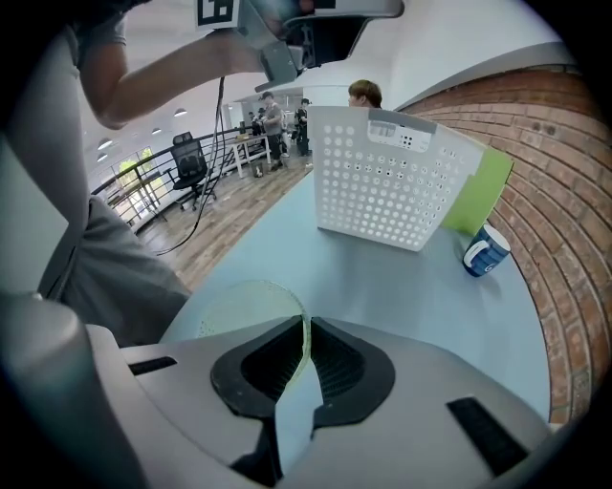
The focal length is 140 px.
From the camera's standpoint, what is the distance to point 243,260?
0.247 metres

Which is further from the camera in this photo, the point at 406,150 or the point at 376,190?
the point at 376,190

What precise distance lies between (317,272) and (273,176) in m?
2.938

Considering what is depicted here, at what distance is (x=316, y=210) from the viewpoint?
26.7cm

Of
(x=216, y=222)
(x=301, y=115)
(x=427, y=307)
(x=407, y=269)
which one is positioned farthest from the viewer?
(x=301, y=115)

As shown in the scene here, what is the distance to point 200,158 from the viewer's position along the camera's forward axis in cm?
187.4

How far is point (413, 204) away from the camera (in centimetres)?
18.8

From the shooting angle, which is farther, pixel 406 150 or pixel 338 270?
pixel 338 270

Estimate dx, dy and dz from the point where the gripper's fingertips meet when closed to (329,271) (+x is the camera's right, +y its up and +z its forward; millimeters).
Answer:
(43, 12, 122)

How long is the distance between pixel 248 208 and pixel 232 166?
2.126 meters

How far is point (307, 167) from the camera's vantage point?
119.79 inches

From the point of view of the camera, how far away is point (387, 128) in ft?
0.430

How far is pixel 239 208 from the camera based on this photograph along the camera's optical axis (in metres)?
1.821

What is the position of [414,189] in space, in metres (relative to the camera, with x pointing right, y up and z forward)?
(0.153, 0.081, 0.172)

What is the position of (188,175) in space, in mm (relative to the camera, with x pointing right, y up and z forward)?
(-1900, 1141, 1811)

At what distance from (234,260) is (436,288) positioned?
0.360m

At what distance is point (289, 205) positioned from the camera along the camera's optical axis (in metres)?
0.372

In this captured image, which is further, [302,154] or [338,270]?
[302,154]

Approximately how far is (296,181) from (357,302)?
8.302 ft

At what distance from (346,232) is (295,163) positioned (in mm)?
3667

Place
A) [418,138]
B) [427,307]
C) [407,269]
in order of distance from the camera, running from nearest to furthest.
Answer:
1. [418,138]
2. [427,307]
3. [407,269]

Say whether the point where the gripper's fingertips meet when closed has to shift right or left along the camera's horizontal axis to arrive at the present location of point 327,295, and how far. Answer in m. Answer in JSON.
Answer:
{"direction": "right", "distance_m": 0.036}

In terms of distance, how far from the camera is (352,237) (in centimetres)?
28.0

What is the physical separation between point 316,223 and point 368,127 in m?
0.206

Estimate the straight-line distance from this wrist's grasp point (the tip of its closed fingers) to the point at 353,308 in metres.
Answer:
0.111

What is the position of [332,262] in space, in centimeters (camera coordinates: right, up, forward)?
(4.2, -2.7, 24.1)

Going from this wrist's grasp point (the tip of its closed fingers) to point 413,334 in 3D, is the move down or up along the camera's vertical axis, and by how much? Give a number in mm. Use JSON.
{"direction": "down", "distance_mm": 68}
